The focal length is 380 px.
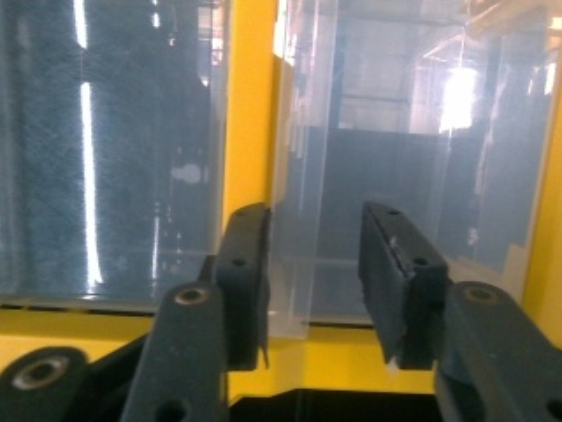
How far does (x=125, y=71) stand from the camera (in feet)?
0.358

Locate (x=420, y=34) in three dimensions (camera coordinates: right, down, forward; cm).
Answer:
(4.1, -5.2, 11.2)

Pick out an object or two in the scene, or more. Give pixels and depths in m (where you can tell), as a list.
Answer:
- clear drawer [396, 132]
- yellow divider [248, 106]: 0.102 m

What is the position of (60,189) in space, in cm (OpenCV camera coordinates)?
(-6.6, -0.7, 11.2)

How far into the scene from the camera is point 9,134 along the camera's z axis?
4.28 inches

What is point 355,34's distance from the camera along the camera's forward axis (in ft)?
0.361

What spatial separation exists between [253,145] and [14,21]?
7.6cm

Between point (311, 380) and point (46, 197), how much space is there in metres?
0.095

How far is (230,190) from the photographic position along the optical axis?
106 millimetres

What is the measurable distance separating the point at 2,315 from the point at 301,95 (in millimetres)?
108

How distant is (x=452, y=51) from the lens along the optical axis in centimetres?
11.3

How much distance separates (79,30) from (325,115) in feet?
0.242

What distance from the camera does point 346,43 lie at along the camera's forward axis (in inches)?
4.34

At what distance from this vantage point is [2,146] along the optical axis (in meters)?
0.109

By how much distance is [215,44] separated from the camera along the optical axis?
0.109 metres
